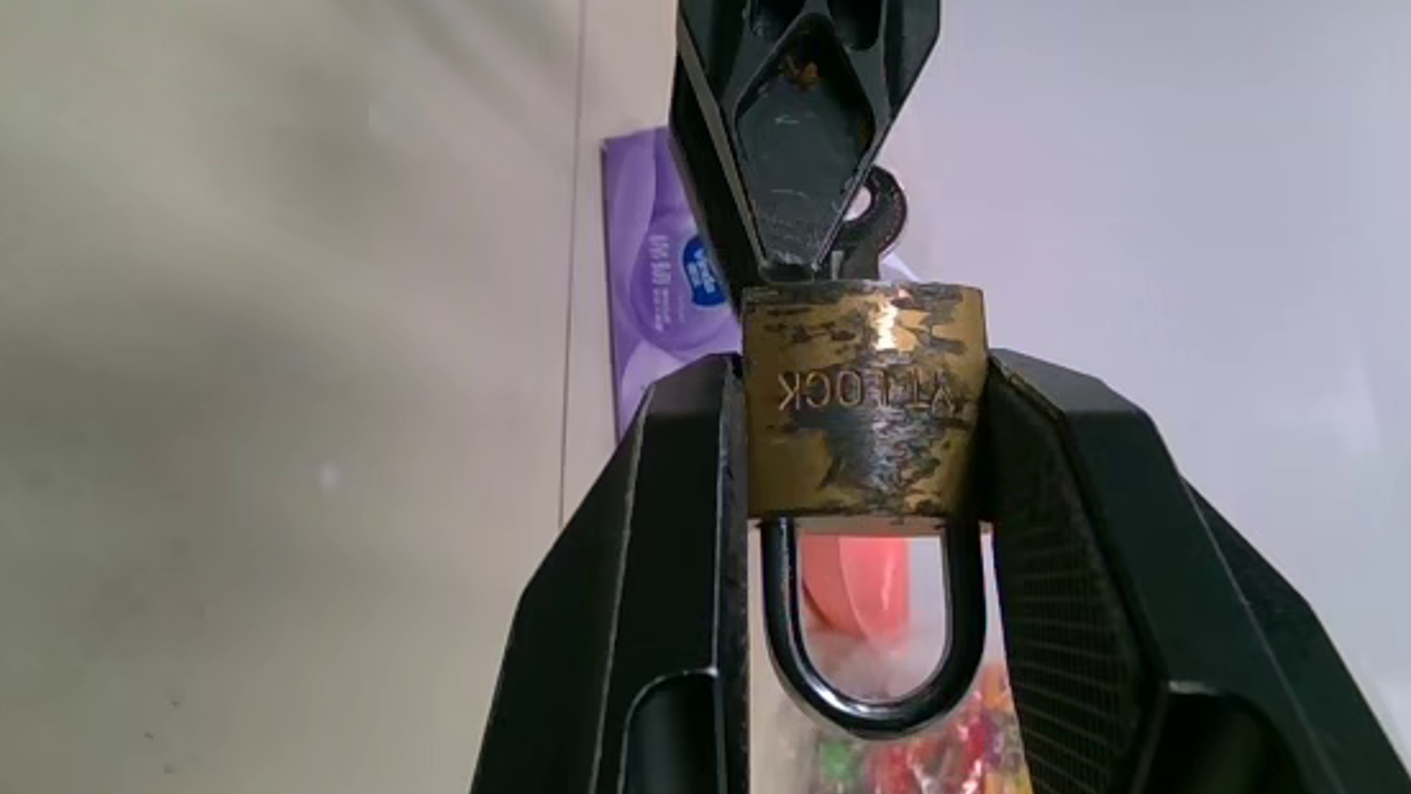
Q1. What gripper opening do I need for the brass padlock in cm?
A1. approx. 2.1 centimetres

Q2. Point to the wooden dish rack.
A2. I can't see the wooden dish rack here.

